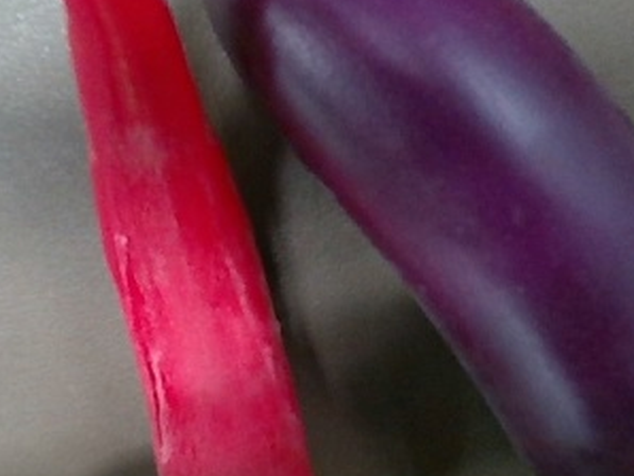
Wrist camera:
can see the purple eggplant - Y
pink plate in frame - N
lens-to-spot at pixel (288, 258) distance - 0.14 m
lens-to-chili at (196, 353) distance - 0.12 m
